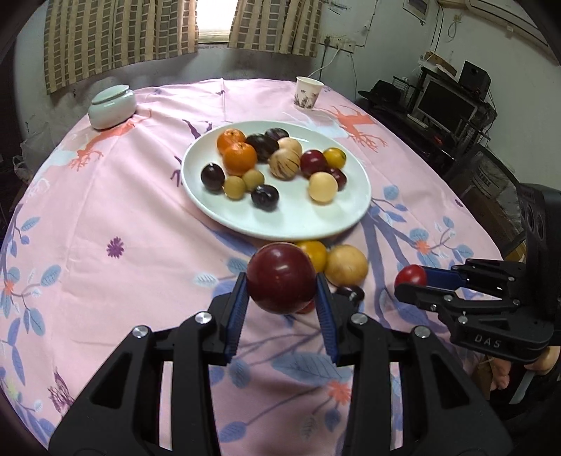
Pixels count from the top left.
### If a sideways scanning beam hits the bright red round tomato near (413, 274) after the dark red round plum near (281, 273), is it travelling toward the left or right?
right

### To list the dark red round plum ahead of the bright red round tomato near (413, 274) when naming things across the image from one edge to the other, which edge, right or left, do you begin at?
left

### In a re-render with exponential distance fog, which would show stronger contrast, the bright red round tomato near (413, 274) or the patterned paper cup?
the bright red round tomato

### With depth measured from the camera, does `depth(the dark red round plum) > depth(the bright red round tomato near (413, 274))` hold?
no

